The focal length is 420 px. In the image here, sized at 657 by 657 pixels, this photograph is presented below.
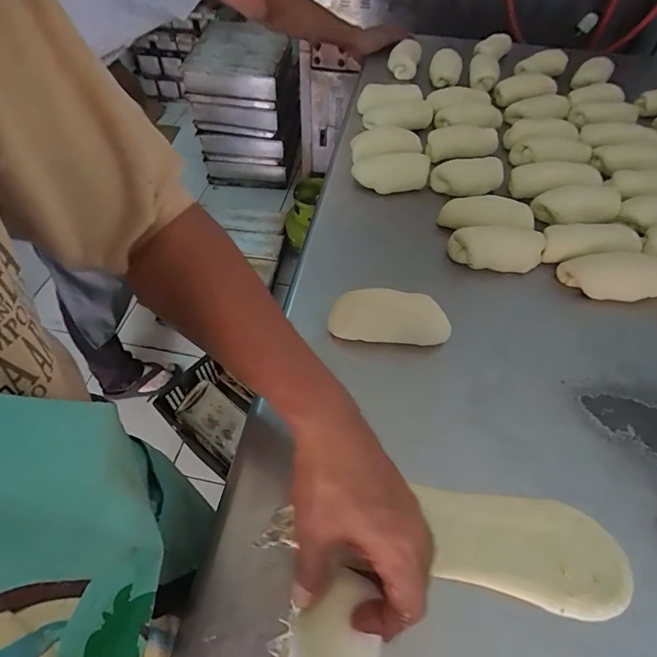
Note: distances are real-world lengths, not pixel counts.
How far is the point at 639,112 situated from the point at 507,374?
0.66m

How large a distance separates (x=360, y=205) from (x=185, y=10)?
1.596ft

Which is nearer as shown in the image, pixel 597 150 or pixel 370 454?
pixel 370 454

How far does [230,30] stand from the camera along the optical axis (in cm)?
210.3

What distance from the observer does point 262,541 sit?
1.129 feet

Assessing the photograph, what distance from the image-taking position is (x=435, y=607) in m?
0.50

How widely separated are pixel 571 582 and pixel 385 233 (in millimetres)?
490

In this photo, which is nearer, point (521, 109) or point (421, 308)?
point (421, 308)

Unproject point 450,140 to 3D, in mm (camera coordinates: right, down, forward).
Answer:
(198, -307, 690)

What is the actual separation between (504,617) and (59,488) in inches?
19.82

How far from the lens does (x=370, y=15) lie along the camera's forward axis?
1334 mm

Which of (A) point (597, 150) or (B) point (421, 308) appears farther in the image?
(A) point (597, 150)

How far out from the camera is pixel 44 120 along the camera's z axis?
20.7 cm

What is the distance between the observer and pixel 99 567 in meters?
0.23

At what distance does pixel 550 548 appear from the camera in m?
0.34

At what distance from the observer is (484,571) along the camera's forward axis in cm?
32.7

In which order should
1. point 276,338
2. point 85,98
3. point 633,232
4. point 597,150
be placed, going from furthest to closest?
point 597,150 > point 633,232 > point 276,338 > point 85,98

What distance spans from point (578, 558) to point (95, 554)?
33.8 centimetres

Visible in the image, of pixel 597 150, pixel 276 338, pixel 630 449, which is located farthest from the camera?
pixel 597 150

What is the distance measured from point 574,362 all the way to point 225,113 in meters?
2.07

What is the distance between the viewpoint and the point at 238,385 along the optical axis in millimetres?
1330

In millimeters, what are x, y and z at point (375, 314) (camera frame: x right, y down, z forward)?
(49, -14, 438)

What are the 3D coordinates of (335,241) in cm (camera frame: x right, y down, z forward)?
(1.2, -15.1, 73.1)
